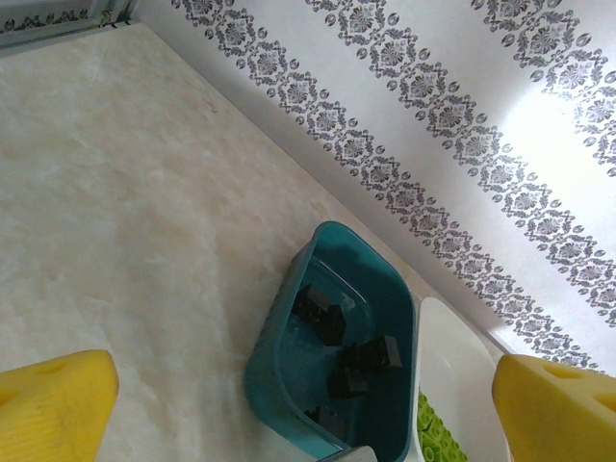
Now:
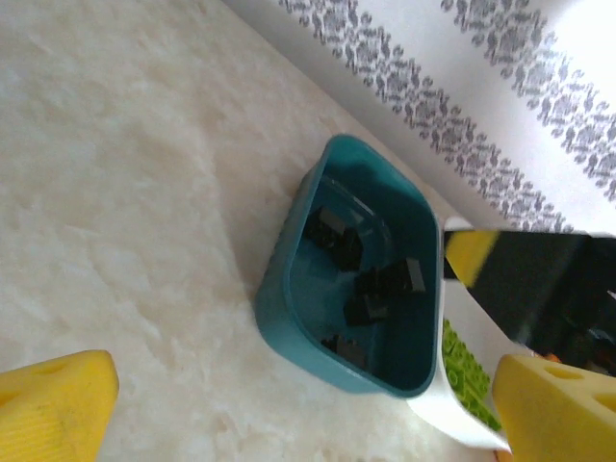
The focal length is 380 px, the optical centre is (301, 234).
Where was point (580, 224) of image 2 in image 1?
[549, 307]
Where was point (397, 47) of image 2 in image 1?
[380, 146]
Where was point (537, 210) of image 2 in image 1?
[509, 291]
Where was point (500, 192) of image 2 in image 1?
[474, 274]
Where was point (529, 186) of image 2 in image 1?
[500, 269]
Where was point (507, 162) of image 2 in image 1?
[479, 247]
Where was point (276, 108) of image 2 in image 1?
[272, 194]
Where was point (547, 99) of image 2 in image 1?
[508, 195]
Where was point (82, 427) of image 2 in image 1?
on the gripper
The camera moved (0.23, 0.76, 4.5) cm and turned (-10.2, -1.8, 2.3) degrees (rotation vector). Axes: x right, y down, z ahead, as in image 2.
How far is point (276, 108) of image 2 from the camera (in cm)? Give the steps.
Same point in image 1: (272, 194)
Lens distortion: small
With the camera's turn undone = (272, 194) rotated by (10.2, 1.8, -2.3) degrees = (280, 125)
Disparity in y = 125 - 108 = 17 px
Pixels from centre = 125 - 234 = -109 px
Depth = (focal length × move down - pixels from centre × move ahead) / disparity = (380 × 0.76 - (-109) × 4.5) / 17 = (288.8 - (-490.5)) / 17 = 779.3 / 17 = 45.8 cm
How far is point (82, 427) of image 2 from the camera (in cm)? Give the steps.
Same point in image 1: it moves with the camera, so can't triangulate
Depth ≈ 8.1 cm
